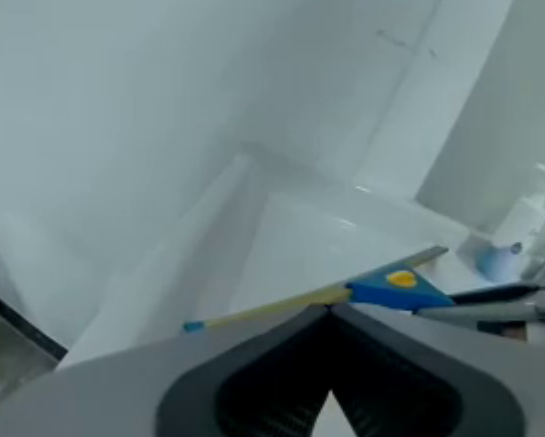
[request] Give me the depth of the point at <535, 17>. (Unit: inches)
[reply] 13.7 in.
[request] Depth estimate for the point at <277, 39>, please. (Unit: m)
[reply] 0.350 m.
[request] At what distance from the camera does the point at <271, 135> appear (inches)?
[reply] 16.0 in.
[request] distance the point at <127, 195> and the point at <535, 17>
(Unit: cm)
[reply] 80.9 cm.
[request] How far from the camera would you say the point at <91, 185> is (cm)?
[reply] 50.9 cm.
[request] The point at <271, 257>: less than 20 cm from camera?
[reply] Nope.
